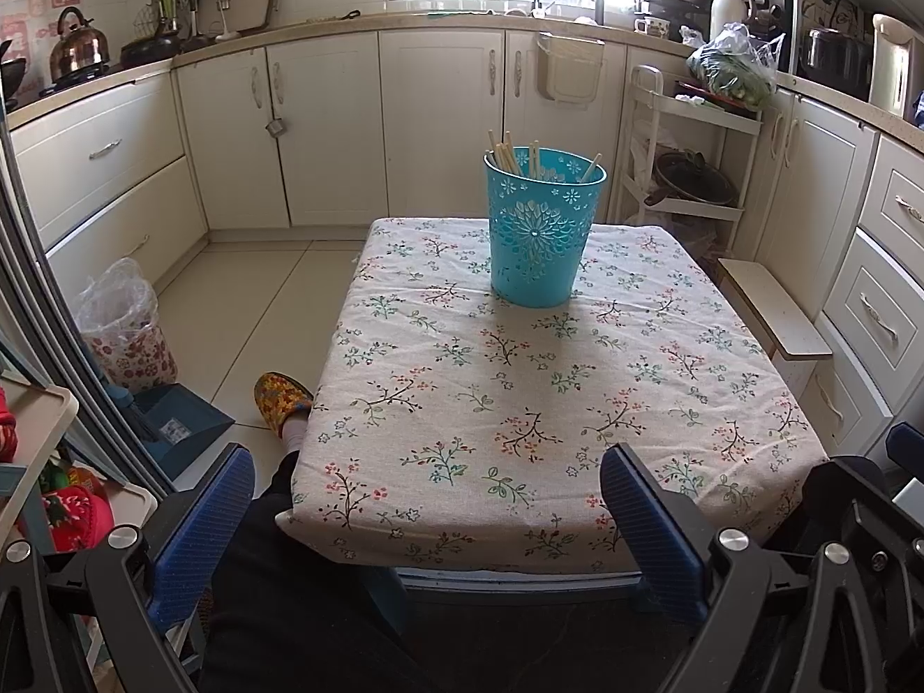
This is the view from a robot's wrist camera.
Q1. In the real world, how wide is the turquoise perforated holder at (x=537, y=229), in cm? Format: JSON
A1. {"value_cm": 11.3}

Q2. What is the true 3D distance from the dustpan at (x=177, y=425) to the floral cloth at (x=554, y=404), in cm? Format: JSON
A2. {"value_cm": 87.2}

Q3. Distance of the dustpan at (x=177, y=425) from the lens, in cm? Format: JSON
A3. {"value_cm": 87.2}

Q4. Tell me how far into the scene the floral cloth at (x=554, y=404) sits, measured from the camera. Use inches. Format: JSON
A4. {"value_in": 14.7}

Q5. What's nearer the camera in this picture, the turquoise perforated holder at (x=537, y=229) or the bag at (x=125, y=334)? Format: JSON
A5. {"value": "turquoise perforated holder"}

